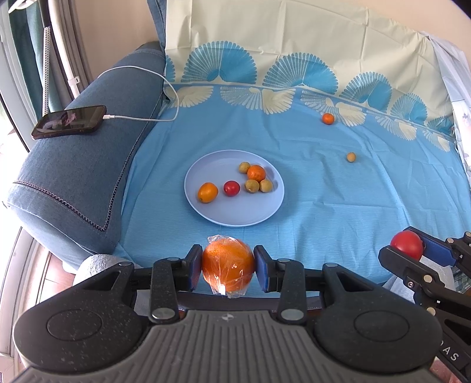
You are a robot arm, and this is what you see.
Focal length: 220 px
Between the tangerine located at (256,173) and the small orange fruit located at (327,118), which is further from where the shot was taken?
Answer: the small orange fruit
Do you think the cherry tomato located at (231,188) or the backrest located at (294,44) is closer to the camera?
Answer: Going with the cherry tomato.
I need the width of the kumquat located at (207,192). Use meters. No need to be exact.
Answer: Approximately 0.04 meters.
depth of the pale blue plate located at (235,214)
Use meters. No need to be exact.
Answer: Looks like 0.41 meters.
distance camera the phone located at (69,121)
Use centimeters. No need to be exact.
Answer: It's 32 centimeters away.
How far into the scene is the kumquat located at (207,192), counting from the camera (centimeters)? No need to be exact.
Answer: Approximately 41 centimeters.
